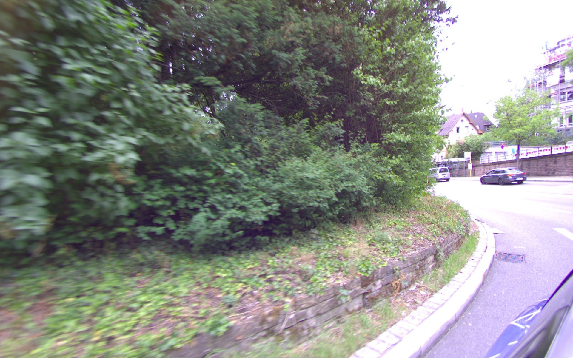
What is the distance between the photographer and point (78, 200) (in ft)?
8.05

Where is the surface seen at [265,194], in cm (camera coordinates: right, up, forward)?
(-19, -20, 343)

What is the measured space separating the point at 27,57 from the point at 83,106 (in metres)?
0.51

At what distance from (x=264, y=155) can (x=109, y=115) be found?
1.94 m

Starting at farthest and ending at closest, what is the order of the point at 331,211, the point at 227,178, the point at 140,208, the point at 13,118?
the point at 331,211 → the point at 227,178 → the point at 140,208 → the point at 13,118

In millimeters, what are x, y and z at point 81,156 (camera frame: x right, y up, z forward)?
(-1361, 124, 2000)

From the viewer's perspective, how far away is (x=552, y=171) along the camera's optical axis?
96.9 feet

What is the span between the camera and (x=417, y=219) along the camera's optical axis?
5.65 m

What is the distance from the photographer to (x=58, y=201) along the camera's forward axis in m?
2.27

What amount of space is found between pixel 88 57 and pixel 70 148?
2.16ft

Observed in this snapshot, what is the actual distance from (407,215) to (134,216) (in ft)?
15.9

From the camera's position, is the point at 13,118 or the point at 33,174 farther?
the point at 33,174

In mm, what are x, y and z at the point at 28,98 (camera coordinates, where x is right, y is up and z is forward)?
(-1609, 469, 1873)

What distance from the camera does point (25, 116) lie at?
188cm

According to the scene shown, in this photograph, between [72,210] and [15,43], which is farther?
[72,210]

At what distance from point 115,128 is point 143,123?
13.1 inches

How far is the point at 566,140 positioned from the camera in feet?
122

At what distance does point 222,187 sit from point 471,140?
198 ft

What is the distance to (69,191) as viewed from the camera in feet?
7.16

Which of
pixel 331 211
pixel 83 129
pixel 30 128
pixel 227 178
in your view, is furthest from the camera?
pixel 331 211

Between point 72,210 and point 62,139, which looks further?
point 72,210

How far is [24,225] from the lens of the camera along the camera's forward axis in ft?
7.59

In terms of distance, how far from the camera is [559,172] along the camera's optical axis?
2878cm
